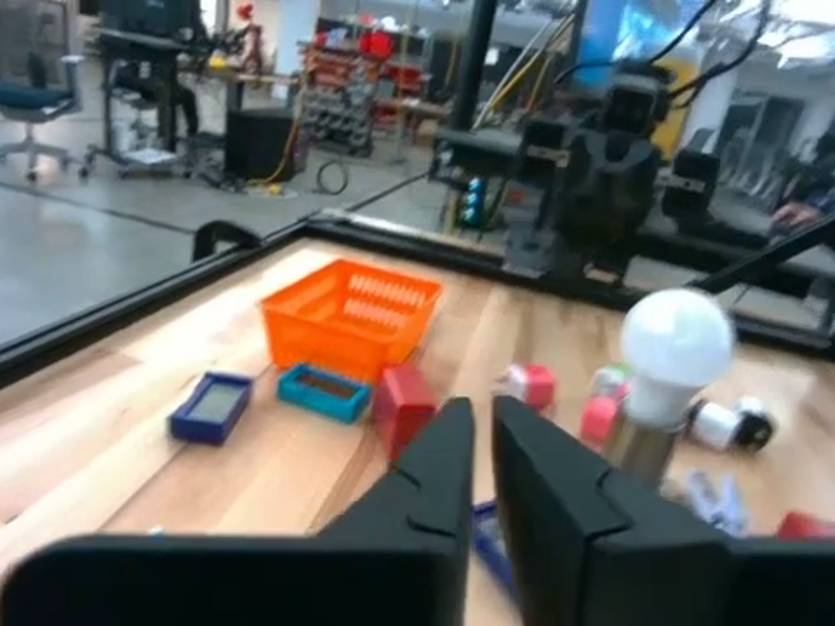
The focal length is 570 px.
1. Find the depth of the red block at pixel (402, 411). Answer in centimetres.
Estimated at 35.7 centimetres.
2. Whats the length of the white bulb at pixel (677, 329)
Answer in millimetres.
I'd say 79 millimetres.
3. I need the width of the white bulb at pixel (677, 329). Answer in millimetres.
Close to 54 millimetres.
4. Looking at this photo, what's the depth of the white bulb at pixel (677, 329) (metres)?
Depth: 0.295 metres.
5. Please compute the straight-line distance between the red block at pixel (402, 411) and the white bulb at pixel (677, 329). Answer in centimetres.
The distance is about 16.8 centimetres.
